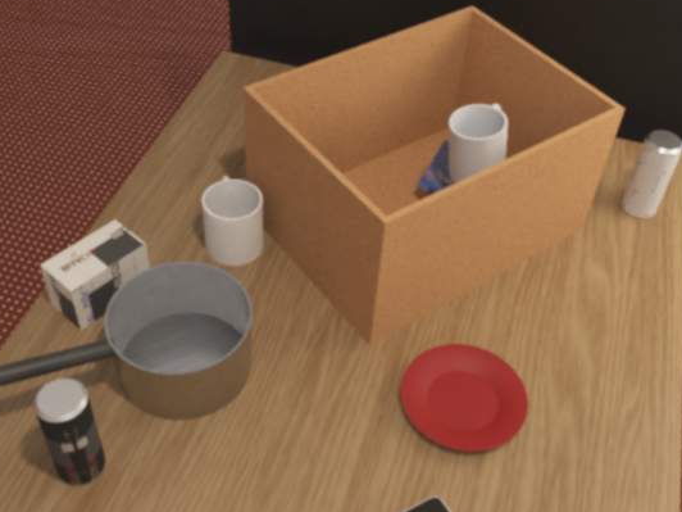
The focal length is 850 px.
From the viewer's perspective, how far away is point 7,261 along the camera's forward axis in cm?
228.7

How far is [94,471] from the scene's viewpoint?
93.8 centimetres

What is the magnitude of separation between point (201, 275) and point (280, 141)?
0.194 m

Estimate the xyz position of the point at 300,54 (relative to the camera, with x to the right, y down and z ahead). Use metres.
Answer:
(-0.075, -0.373, 1.580)

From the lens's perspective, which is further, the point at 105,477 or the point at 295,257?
the point at 295,257

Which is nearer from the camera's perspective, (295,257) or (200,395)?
(200,395)

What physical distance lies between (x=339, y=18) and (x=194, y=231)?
516 millimetres

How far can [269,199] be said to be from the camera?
1.178 m

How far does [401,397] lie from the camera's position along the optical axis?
1.030 metres

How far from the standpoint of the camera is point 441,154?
124.1 cm

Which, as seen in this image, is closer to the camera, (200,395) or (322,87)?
(200,395)

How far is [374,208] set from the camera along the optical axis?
3.143 feet

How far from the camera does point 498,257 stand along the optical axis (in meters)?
1.164

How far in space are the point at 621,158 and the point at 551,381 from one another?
1.608 ft

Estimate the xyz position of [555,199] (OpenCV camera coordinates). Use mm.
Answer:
(293, -77, 1160)

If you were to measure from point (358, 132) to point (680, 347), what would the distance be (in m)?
0.547

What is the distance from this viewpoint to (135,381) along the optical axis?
971 mm

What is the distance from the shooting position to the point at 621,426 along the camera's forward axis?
40.76 inches

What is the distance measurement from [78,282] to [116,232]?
0.093 m

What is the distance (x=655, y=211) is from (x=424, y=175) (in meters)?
0.359

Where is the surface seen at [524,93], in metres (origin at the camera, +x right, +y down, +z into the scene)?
(0.270, -0.239, 1.248)
